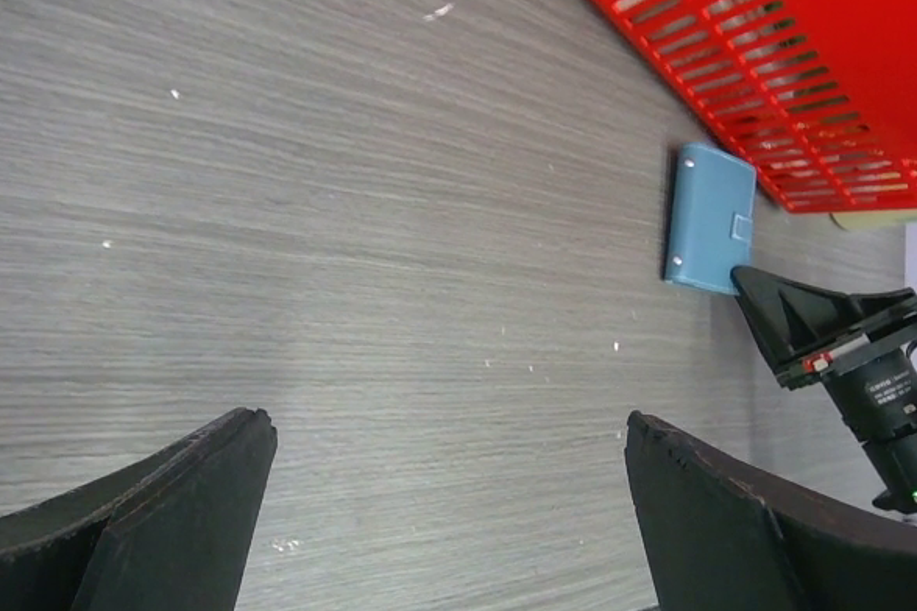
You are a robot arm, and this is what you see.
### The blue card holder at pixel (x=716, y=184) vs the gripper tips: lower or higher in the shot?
higher

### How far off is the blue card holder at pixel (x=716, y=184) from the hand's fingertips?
approx 39.1 cm

